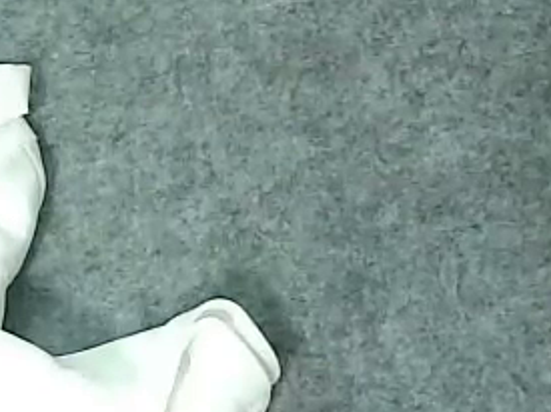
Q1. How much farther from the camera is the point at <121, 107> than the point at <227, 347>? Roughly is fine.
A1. 5 centimeters

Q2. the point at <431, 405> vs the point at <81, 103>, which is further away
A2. the point at <81, 103>

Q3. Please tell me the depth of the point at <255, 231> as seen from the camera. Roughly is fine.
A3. 30 centimeters

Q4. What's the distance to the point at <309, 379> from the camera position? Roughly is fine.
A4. 29 centimeters

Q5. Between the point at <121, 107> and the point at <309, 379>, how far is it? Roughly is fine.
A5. 11 centimeters

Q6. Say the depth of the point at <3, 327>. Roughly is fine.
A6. 33 centimeters

